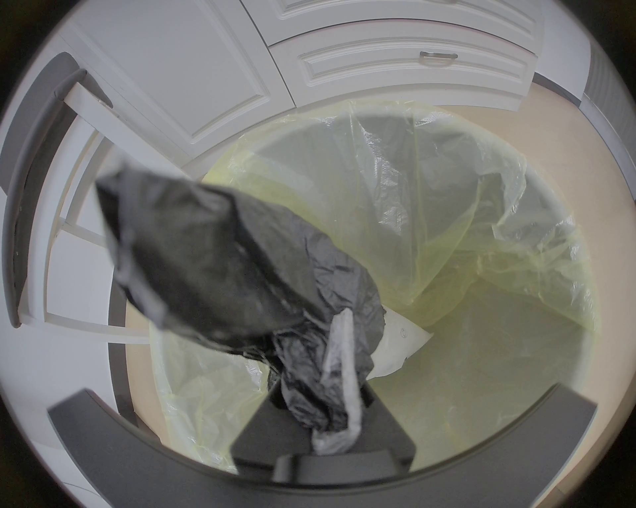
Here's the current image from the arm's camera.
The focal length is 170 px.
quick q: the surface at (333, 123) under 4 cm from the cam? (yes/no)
no
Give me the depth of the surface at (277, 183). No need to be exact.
~10 cm
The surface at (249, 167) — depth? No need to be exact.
~9 cm
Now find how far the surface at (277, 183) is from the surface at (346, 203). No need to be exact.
~5 cm
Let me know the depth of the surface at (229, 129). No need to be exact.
~41 cm
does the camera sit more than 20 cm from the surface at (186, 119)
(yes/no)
yes
